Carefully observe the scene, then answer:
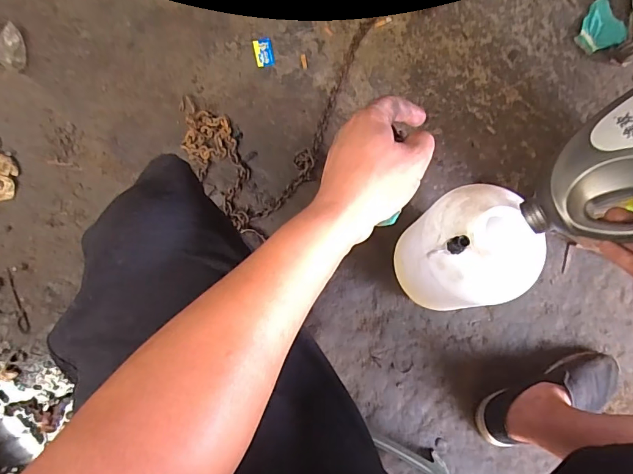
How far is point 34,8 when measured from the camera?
3.114 ft

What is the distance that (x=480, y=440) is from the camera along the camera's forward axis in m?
0.80

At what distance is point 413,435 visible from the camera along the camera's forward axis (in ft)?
2.62

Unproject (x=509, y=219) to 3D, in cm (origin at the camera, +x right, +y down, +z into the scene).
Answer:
(27.0, -2.4, 58.6)

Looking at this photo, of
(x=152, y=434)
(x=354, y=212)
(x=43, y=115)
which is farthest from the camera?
(x=43, y=115)

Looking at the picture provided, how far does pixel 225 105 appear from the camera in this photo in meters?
0.91

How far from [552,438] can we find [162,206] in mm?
670

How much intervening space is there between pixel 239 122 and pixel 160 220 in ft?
2.06

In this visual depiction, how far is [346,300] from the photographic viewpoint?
84.2 centimetres

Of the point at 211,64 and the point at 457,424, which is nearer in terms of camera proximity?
the point at 457,424

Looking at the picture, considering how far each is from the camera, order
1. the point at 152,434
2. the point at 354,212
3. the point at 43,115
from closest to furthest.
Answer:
the point at 152,434 < the point at 354,212 < the point at 43,115

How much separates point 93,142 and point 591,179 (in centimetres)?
91.7

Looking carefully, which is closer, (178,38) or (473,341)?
(473,341)

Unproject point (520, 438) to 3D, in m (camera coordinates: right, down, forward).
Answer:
(0.346, 0.342, 0.710)

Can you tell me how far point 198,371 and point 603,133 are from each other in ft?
1.49

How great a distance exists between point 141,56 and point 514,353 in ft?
3.34

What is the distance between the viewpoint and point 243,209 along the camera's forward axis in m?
0.87

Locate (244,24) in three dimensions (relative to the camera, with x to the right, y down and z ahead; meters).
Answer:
(-0.165, -0.486, 0.956)

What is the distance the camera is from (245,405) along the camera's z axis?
26.4cm

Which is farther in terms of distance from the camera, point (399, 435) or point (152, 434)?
point (399, 435)

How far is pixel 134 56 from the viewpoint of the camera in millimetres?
937

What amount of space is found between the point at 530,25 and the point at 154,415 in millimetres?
1116

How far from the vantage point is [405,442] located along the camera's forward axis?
0.80 metres
